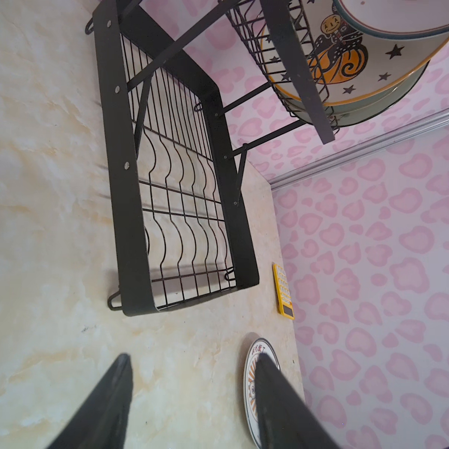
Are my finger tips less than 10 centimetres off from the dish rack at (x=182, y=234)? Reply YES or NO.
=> NO.
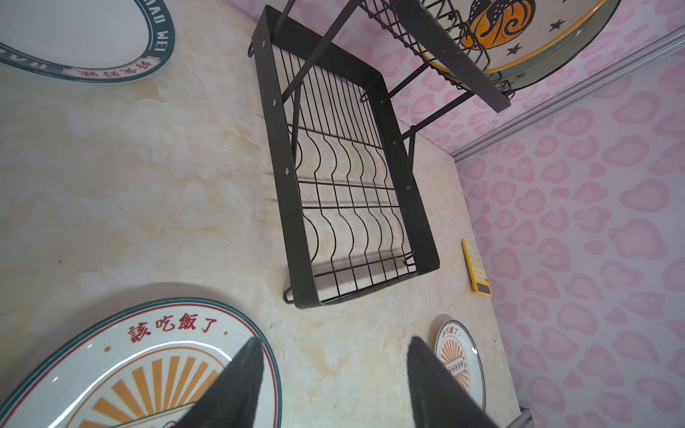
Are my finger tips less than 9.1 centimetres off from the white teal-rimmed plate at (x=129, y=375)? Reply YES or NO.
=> NO.
